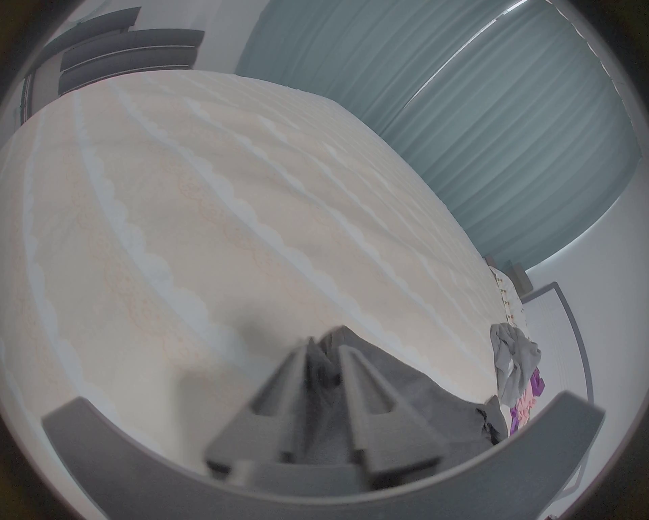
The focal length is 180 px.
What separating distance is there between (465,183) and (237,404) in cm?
156.4

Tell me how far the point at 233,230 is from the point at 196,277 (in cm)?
4.4

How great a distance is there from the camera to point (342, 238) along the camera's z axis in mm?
179

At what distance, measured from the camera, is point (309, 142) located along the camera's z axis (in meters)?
0.264

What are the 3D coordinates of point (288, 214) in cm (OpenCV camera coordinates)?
(-3.2, -4.1, 15.6)

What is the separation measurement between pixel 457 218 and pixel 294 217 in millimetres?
1518

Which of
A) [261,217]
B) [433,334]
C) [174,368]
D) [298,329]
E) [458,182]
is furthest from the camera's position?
[458,182]

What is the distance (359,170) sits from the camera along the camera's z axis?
1.029 feet

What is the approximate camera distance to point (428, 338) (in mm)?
179

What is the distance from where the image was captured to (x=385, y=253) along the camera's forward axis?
0.212 meters

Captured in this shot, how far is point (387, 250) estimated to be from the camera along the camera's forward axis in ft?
0.715

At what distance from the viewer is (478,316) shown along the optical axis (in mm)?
339

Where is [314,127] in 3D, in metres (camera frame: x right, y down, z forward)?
(-0.019, -0.294, 0.335)

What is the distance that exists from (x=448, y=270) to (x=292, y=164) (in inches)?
14.24

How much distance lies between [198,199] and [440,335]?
0.303 meters

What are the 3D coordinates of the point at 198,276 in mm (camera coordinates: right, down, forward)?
(-75, 10, 92)

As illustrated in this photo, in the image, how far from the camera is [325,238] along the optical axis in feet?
0.544

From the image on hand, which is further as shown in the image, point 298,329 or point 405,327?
point 405,327

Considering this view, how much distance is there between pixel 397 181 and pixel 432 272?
298 millimetres

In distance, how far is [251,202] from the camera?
14.0 cm

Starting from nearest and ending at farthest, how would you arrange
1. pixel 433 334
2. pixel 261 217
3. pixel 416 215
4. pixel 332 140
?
pixel 261 217, pixel 433 334, pixel 332 140, pixel 416 215

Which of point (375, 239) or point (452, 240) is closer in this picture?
point (375, 239)

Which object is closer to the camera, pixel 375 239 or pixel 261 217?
pixel 261 217
